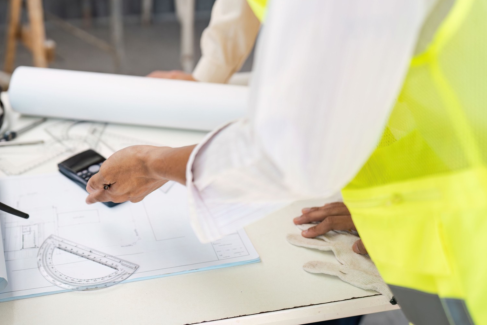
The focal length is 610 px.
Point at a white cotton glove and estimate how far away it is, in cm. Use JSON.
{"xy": [346, 258], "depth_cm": 91.7}
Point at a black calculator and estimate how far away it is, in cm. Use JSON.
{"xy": [83, 168], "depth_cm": 109.6}
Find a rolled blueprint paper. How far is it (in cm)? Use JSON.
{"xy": [125, 98], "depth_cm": 127.5}
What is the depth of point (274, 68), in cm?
63.8
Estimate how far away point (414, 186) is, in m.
0.724
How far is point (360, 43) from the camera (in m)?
0.616
